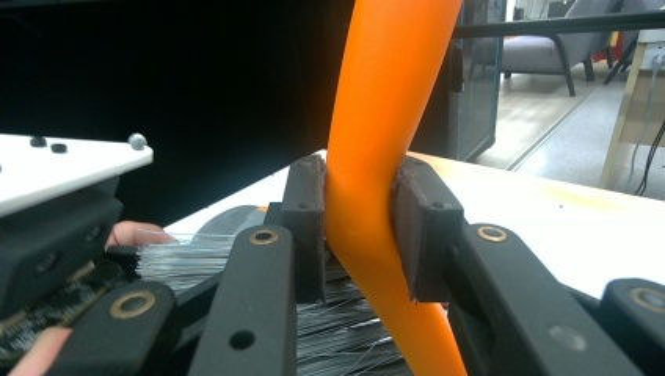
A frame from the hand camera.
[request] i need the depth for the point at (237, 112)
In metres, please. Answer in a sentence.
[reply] The depth is 1.17 m.
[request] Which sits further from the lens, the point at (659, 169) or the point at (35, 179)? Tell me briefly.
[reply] The point at (659, 169), by depth.
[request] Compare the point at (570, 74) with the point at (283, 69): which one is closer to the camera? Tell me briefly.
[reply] The point at (283, 69), I think.
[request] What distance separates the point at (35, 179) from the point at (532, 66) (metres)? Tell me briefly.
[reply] Looks like 3.55 m.
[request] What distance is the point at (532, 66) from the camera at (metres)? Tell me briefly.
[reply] 2.95 m or so.
